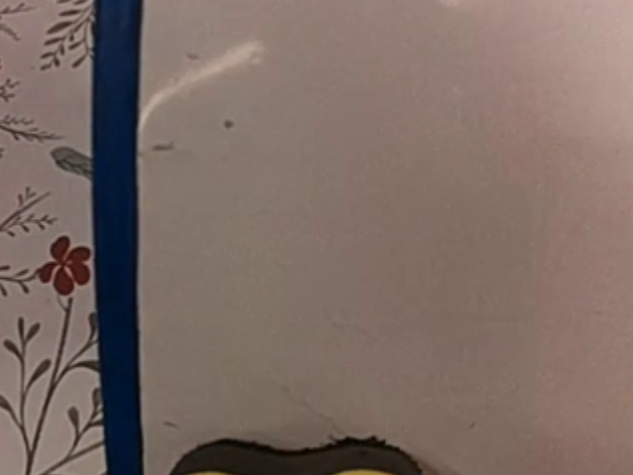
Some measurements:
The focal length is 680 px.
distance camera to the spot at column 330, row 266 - 9.0 centimeters
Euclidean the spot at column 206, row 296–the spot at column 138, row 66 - 3.2 centimeters
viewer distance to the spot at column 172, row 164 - 8.5 centimeters
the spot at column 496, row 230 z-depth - 8.7 centimeters
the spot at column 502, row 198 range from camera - 8.6 centimeters
